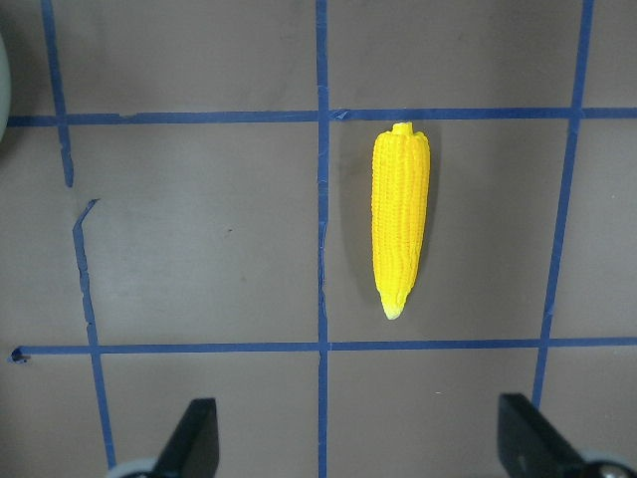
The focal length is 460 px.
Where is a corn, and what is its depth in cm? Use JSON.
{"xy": [401, 164], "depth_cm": 39.7}
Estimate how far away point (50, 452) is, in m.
0.52
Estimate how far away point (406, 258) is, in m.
0.42
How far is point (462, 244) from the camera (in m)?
0.46
